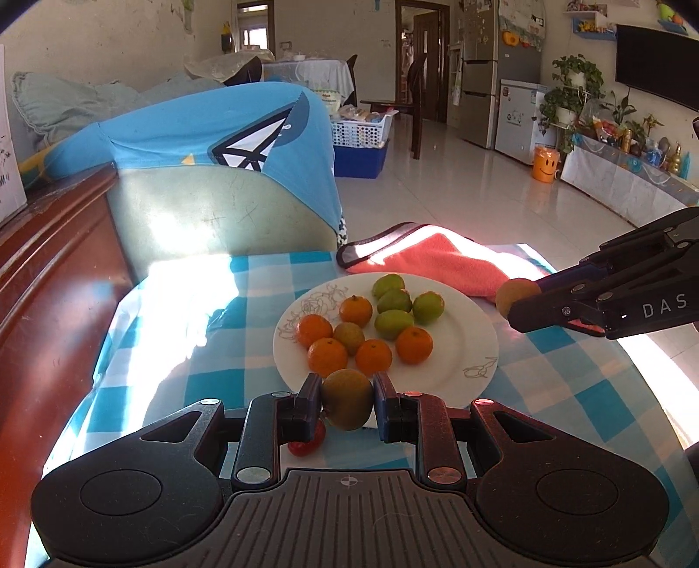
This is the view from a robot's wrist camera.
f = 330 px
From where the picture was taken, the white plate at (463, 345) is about 28.2 cm away.
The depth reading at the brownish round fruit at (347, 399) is 13.6 cm.
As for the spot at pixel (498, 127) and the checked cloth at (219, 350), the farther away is the spot at pixel (498, 127).
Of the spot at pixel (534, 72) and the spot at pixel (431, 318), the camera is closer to the spot at pixel (431, 318).
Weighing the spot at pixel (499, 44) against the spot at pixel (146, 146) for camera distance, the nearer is the spot at pixel (146, 146).
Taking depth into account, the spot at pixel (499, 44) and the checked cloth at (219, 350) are 329.0 cm apart.
